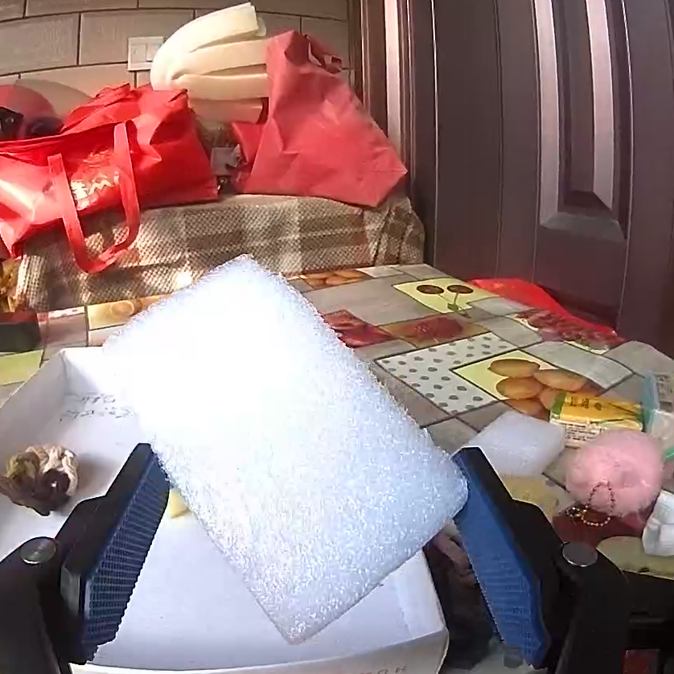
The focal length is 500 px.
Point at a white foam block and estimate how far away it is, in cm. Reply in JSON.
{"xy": [293, 456], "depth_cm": 10.3}
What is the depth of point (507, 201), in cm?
97.3
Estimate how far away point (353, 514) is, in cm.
9.7
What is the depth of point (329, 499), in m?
0.098
